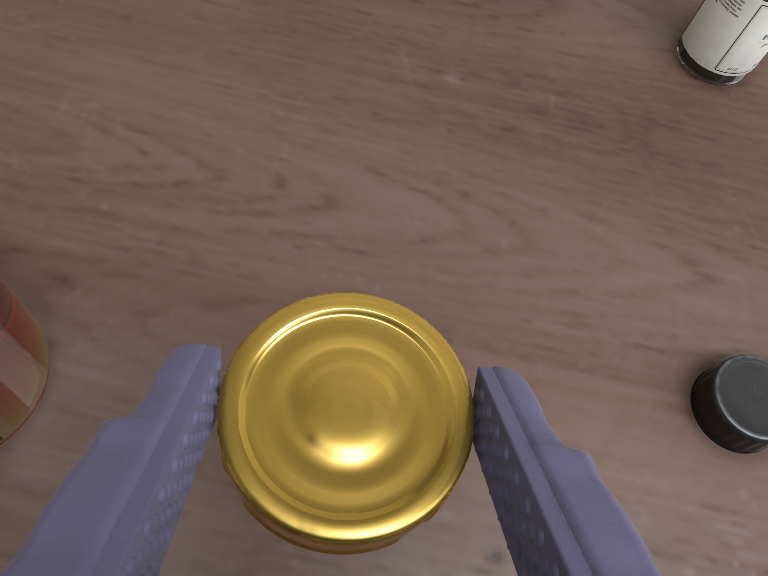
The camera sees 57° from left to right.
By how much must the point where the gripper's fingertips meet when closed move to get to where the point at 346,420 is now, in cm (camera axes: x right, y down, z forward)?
(0.0, 0.6, -1.1)

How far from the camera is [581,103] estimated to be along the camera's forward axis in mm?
374

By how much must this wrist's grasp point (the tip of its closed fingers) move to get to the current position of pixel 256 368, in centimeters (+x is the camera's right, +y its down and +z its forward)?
(-2.0, -0.6, -0.7)

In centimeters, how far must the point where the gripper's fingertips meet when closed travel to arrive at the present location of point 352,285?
14.7

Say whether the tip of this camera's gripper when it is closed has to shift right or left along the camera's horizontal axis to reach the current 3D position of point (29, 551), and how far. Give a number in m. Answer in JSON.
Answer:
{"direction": "left", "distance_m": 0.037}

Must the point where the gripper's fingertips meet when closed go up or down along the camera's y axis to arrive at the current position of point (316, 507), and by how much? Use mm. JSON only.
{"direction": "down", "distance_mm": 22}

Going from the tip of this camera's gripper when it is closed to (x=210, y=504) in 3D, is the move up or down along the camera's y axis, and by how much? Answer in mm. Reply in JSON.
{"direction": "down", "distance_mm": 57}

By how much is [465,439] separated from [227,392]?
5.3cm

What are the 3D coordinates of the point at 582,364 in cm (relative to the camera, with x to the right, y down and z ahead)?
(8.6, 3.3, 30.7)

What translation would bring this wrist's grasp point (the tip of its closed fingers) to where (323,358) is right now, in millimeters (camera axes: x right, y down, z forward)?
(-6, -7, -4)

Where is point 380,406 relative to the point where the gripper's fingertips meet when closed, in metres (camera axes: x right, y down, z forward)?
(0.008, 0.003, -0.008)

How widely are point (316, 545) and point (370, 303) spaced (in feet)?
0.181

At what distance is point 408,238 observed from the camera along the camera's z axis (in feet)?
1.066

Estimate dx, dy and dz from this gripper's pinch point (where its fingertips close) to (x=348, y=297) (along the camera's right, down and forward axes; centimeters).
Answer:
(0.0, -2.1, 0.2)

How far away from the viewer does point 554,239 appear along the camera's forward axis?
33.4cm

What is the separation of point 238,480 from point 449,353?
0.180 ft

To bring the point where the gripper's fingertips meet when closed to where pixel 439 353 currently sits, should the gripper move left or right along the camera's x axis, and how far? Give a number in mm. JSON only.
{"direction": "right", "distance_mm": 21}

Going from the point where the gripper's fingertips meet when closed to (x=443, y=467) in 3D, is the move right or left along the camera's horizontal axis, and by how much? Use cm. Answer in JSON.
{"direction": "right", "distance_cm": 2.1}

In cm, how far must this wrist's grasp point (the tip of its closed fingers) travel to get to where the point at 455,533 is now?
13.0

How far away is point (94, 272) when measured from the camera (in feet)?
0.983
